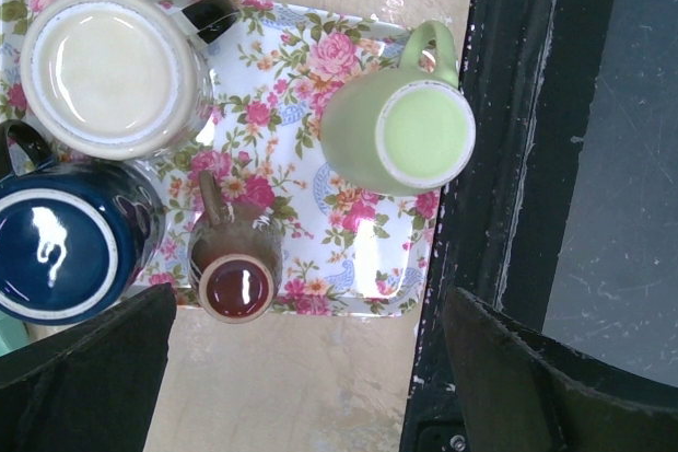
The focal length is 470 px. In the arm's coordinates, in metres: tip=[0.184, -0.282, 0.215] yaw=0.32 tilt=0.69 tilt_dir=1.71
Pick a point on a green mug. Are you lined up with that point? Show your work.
Green mug: pixel (399, 120)
Going straight down, the gripper lands at: (280, 208)
Error right in the image ≈ 0.057 m
Error up in the image ≈ 0.059 m
Image right, in the arm's axes = (cos(yaw), sin(yaw)) = (cos(0.32), sin(0.32)) = (0.949, 0.315)
Image up, in the arm's axes = (-sin(yaw), cos(yaw)) = (-0.315, 0.949)
Move = error right × image right + error up × image up = 0.057 × (0.949, 0.315) + 0.059 × (-0.315, 0.949) = (0.036, 0.074) m
New position = tip + move = (0.184, -0.282) + (0.036, 0.074) = (0.220, -0.208) m
Length of the move = √(0.036² + 0.074²) = 0.082 m
Lined up (within 0.02 m)? 0.082 ≥ 0.02, so no
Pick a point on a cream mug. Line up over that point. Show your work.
Cream mug: pixel (116, 77)
Going straight down, the gripper lands at: (280, 208)
Error right in the image ≈ -0.083 m
Error up in the image ≈ 0.079 m
Image right, in the arm's axes = (cos(yaw), sin(yaw)) = (cos(0.32), sin(0.32)) = (0.949, 0.315)
Image up, in the arm's axes = (-sin(yaw), cos(yaw)) = (-0.315, 0.949)
Move = error right × image right + error up × image up = -0.083 × (0.949, 0.315) + 0.079 × (-0.315, 0.949) = (-0.104, 0.049) m
New position = tip + move = (0.184, -0.282) + (-0.104, 0.049) = (0.080, -0.233) m
Length of the move = √((-0.104)² + 0.049²) = 0.115 m
Lined up before moving (within 0.02 m)? 0.115 ≥ 0.02, so no
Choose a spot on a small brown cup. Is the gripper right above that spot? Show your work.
Small brown cup: pixel (235, 244)
Going straight down, the gripper lands at: (280, 208)
Error right in the image ≈ -0.028 m
Error up in the image ≈ -0.009 m
Image right, in the arm's axes = (cos(yaw), sin(yaw)) = (cos(0.32), sin(0.32)) = (0.949, 0.315)
Image up, in the arm's axes = (-sin(yaw), cos(yaw)) = (-0.315, 0.949)
Move = error right × image right + error up × image up = -0.028 × (0.949, 0.315) + (-0.009) × (-0.315, 0.949) = (-0.024, -0.017) m
New position = tip + move = (0.184, -0.282) + (-0.024, -0.017) = (0.160, -0.299) m
Length of the move = √((-0.024)² + (-0.017)²) = 0.029 m
Lined up (within 0.02 m)? 0.029 ≥ 0.02, so no
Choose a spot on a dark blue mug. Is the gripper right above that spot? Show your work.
Dark blue mug: pixel (65, 228)
Going straight down, the gripper lands at: (280, 208)
Error right in the image ≈ -0.113 m
Error up in the image ≈ 0.004 m
Image right, in the arm's axes = (cos(yaw), sin(yaw)) = (cos(0.32), sin(0.32)) = (0.949, 0.315)
Image up, in the arm's axes = (-sin(yaw), cos(yaw)) = (-0.315, 0.949)
Move = error right × image right + error up × image up = -0.113 × (0.949, 0.315) + 0.004 × (-0.315, 0.949) = (-0.108, -0.032) m
New position = tip + move = (0.184, -0.282) + (-0.108, -0.032) = (0.076, -0.314) m
Length of the move = √((-0.108)² + (-0.032)²) = 0.113 m
Lined up (within 0.02 m)? 0.113 ≥ 0.02, so no
